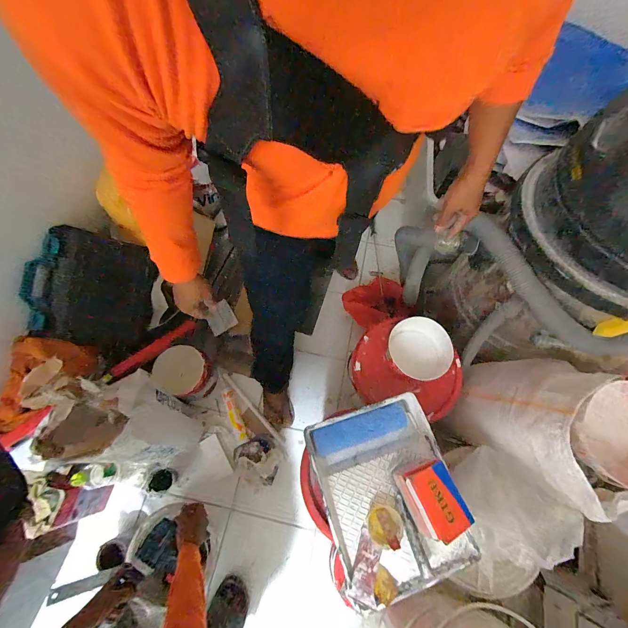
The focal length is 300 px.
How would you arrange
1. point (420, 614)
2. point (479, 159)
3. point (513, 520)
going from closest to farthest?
point (479, 159) < point (513, 520) < point (420, 614)

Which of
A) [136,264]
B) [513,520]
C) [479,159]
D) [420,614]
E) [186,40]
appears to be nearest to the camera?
[186,40]

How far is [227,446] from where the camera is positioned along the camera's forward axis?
42.09 inches

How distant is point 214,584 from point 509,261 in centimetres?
119.6

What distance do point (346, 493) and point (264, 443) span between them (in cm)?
44.2

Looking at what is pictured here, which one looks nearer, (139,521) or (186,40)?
(186,40)

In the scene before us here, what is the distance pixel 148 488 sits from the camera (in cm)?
91.5

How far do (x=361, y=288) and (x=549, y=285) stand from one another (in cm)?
66.8

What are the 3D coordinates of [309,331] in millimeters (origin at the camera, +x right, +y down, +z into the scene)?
(-19, 72, 1243)

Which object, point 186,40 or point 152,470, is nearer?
point 186,40

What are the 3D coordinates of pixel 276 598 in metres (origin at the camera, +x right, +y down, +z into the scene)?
(-0.114, 0.862, 0.903)

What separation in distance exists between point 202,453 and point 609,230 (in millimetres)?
1211

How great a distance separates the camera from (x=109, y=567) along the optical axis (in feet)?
2.706

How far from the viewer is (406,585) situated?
1.928 ft

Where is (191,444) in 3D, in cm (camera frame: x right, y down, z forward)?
(-41.2, 43.8, 100.0)

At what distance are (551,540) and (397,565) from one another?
29.9 centimetres

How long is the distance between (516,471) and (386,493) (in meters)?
0.317

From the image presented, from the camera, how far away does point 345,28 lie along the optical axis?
20.7 centimetres

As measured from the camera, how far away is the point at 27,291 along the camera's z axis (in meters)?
0.690

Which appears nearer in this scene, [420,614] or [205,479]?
[420,614]

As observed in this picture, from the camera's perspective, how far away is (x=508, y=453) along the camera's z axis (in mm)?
728

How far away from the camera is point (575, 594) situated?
2.696 ft

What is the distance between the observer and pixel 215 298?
41.55 inches
